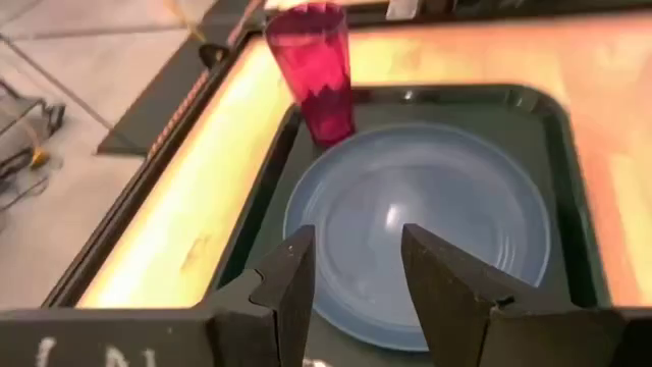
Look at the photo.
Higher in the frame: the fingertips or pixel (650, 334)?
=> the fingertips
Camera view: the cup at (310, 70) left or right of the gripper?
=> left
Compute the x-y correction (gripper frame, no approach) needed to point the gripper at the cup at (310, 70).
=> 1.2 inches to the left, 2.0 inches up
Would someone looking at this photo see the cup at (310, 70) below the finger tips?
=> no
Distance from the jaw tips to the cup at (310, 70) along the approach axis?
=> 11.3 inches
